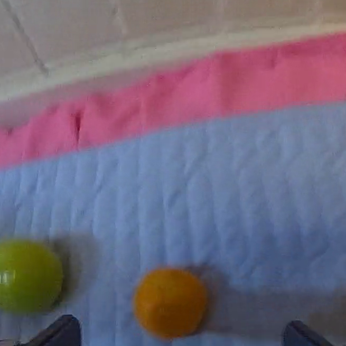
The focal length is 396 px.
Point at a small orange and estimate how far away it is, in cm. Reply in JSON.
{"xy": [170, 302], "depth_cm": 19.1}
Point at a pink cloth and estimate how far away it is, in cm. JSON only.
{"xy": [288, 78], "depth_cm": 26.4}
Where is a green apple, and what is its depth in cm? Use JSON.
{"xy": [22, 276], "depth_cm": 20.2}
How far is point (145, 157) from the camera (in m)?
0.26
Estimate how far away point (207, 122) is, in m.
0.26
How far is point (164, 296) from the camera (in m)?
0.19
